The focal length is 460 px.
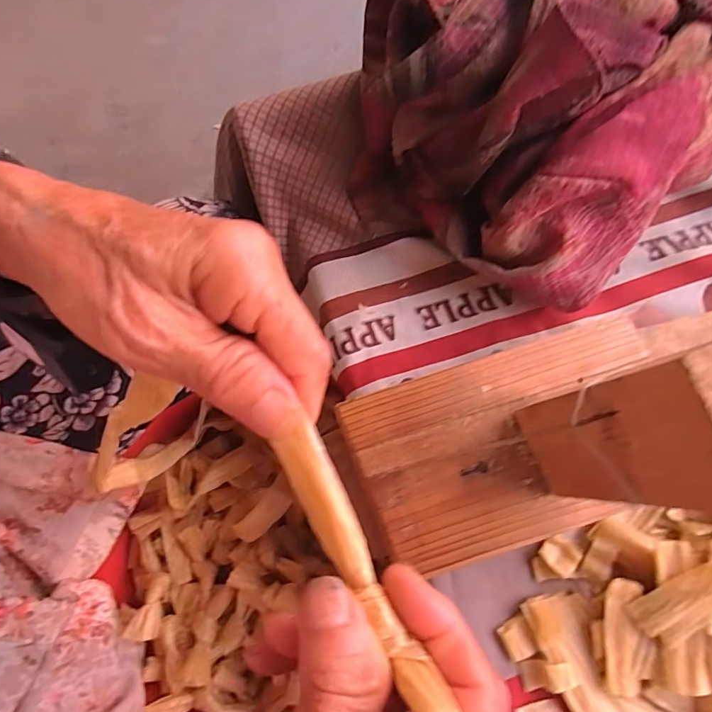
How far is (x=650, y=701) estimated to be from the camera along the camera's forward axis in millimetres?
229

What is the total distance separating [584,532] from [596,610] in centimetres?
3.7

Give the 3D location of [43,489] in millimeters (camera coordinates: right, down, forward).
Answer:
(-199, 85, 279)

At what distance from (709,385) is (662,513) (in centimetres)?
17.3

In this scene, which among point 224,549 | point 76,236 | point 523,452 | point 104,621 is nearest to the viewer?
point 76,236

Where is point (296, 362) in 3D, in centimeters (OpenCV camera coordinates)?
(-2.0, 0.2, 14.6)

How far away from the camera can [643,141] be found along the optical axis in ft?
0.744

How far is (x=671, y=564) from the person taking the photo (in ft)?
0.752

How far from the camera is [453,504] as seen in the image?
0.696 ft

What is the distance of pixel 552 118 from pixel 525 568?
0.740 ft

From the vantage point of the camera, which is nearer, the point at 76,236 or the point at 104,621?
the point at 76,236

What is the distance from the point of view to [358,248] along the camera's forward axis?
28.6 cm

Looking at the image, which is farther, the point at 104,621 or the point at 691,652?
the point at 104,621

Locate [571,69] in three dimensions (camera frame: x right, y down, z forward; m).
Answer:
(0.086, -0.115, 0.194)

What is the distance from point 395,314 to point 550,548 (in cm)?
15.2

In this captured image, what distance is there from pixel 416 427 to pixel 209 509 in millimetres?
239

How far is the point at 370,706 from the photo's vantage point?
0.122 metres

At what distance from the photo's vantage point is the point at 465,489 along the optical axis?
0.214m

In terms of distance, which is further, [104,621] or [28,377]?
[104,621]

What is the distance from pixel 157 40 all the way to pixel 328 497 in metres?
0.929

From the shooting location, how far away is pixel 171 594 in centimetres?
35.1

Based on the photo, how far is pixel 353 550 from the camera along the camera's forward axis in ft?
0.476

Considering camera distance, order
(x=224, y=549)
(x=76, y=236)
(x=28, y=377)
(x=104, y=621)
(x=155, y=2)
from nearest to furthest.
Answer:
(x=76, y=236), (x=28, y=377), (x=104, y=621), (x=224, y=549), (x=155, y=2)
